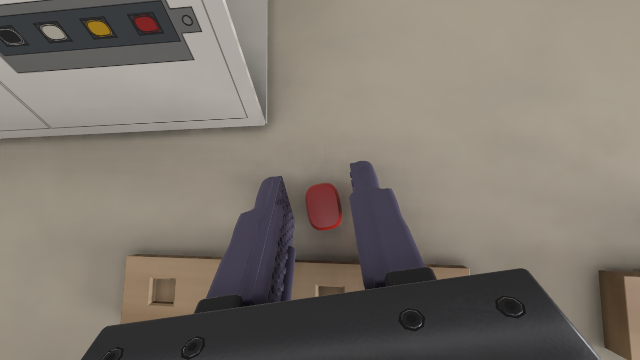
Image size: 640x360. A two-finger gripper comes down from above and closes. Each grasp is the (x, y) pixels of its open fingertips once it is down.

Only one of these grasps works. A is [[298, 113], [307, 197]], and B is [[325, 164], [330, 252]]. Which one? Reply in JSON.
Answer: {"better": "B", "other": "finger_hits_object"}

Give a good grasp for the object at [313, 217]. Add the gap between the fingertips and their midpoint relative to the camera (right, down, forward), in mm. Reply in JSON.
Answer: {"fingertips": [[292, 209], [360, 205]], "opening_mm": 40, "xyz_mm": [4, 16, 177]}

